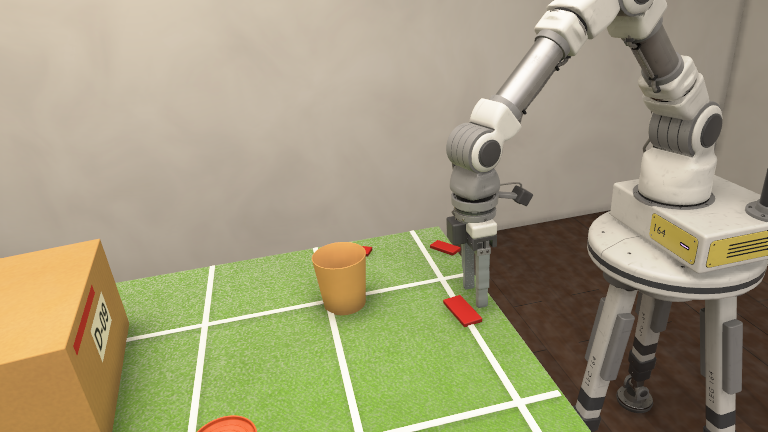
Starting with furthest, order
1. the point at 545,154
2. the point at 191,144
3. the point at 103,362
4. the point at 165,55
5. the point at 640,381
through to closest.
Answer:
1. the point at 545,154
2. the point at 191,144
3. the point at 165,55
4. the point at 640,381
5. the point at 103,362

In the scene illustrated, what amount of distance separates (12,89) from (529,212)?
7.180 feet

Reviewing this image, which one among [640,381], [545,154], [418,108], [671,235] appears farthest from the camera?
[545,154]

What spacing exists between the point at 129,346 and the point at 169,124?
55.95 inches

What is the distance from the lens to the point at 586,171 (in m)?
2.58

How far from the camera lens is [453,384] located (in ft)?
2.30

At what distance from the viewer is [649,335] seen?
139.6 centimetres

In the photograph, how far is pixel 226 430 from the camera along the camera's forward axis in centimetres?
49.7

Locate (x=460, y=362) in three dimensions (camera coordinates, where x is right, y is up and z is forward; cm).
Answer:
(10.6, -20.2, 73.9)

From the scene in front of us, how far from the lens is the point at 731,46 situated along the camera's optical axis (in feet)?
8.13

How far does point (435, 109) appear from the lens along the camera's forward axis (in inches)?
89.77

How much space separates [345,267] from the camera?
32.01 inches

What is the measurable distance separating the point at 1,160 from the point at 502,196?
198.9 centimetres

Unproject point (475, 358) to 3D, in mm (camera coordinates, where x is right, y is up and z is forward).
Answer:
(127, -198, 744)

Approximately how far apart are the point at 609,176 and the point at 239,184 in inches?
69.04

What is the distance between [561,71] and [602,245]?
143.1 cm

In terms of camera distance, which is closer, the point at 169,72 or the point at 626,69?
the point at 169,72

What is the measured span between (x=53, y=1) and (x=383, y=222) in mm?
1492

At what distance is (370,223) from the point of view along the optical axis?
7.982 feet

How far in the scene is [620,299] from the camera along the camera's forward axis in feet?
3.78

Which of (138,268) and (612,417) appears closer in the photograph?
(612,417)

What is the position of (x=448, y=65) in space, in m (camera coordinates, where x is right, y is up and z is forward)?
(0.267, 0.623, 2.215)

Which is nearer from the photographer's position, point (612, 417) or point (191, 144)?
point (612, 417)
